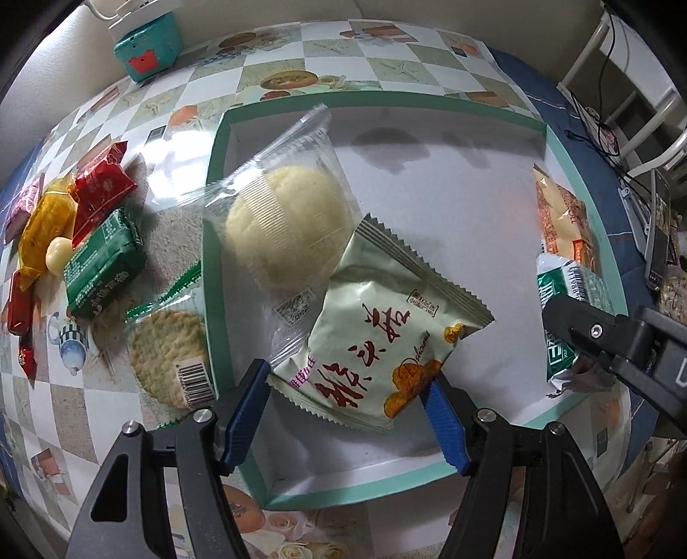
Relative to the pale green snack packet at (390, 323), where is the pale round bun at (290, 231) along the camera's left/right, up/down and forward/back axes? (Unit: centimetres) Positive means right and down and forward.
[-3.7, -3.4, 0.3]
Is the pale round bun too wide for the jaws at an opening of 8 centimeters?
no
